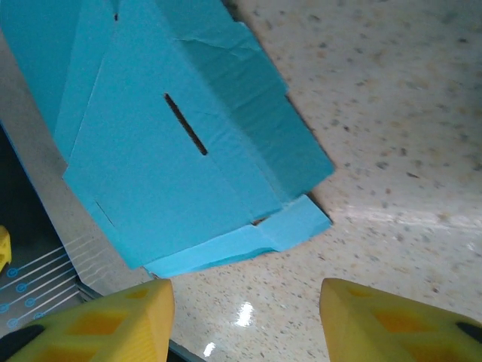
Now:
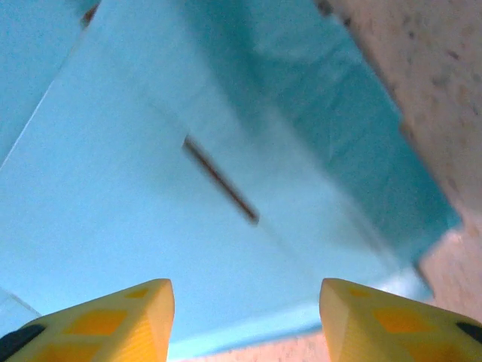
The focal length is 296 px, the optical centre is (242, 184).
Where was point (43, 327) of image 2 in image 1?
on the gripper
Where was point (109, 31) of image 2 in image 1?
out of view
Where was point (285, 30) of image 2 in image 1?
out of view
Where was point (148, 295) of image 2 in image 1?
on the gripper
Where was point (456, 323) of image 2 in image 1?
on the gripper
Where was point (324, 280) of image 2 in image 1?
on the gripper
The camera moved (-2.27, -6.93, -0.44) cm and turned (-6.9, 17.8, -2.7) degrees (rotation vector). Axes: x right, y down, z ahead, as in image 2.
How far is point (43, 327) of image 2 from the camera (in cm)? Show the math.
Same point in image 1: it moves with the camera, so can't triangulate
Depth by eye ≈ 6.3 cm
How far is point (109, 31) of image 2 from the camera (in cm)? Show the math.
Same point in image 1: out of view, so can't triangulate
Depth by eye ≈ 11.5 cm
